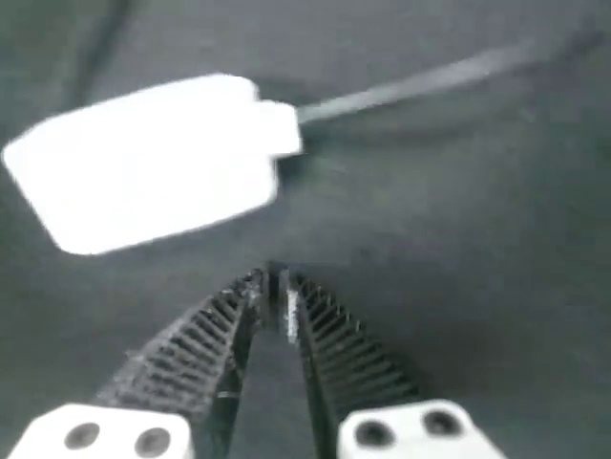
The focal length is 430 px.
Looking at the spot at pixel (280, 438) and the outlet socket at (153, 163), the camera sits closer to the outlet socket at (153, 163).
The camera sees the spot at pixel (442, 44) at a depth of 10.6 centimetres.
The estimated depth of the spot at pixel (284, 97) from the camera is 11.1 centimetres.
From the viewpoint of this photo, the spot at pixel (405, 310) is 12.5 centimetres away.
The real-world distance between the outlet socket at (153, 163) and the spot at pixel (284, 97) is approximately 3.7 centimetres.
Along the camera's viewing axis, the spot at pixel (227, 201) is 10.4 centimetres out.
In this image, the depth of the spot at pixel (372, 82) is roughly 10.9 centimetres.
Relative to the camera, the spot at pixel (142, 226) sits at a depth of 10.5 centimetres.
